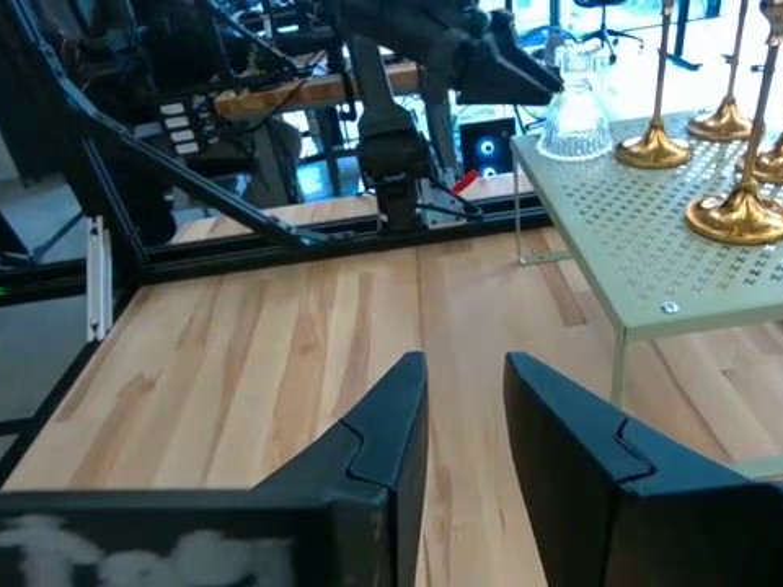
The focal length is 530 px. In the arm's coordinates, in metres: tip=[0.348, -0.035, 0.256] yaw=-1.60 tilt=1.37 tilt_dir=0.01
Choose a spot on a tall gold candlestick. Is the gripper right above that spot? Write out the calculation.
Tall gold candlestick: at (651, 152)
Where the gripper would land: below the image
Gap right in the image ≈ 0.168 m
Gap up in the image ≈ 0.369 m
Image right, in the arm's axes = (cos(yaw), sin(yaw)) = (cos(-1.60), sin(-1.60)) = (-0.029, -1.000)
Image up, in the arm's axes = (-sin(yaw), cos(yaw)) = (1.000, -0.029)
Move = gap right * image right + gap up * image up = 0.168 * (-0.029, -1.000) + 0.369 * (1.000, -0.029) = (0.364, -0.179) m
Target = tip + move = (0.348, -0.035) + (0.364, -0.179) = (0.712, -0.214) m
Distance to move = sqrt(0.364^2 + (-0.179)^2) = 0.406 m
Lined up (within 0.02 m)? 0.406 >= 0.02, so no
